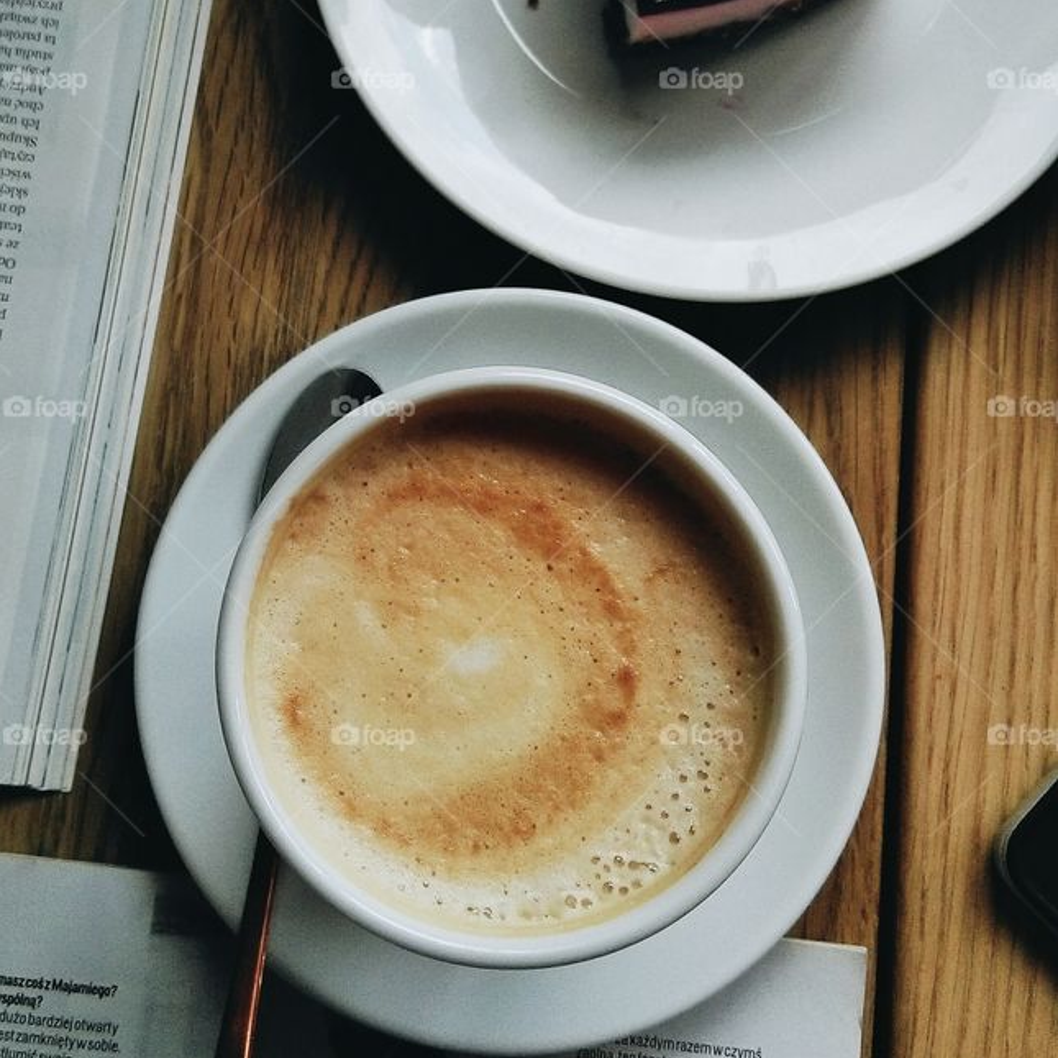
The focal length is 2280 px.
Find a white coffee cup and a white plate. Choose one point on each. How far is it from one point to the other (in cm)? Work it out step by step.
White coffee cup: at (643, 451), depth ≈ 45.6 cm
White plate: at (811, 783), depth ≈ 47.7 cm
Gap in the image plane ≈ 7.9 cm
Depth gap = 47.7 - 45.6 = 2.1 cm
Straight-line distance = √(gap in the image plane² + depth gap²) = √(7.9² + 2.1²) = 8.2 cm
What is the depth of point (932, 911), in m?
0.490
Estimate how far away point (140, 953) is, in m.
0.492
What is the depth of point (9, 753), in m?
0.497
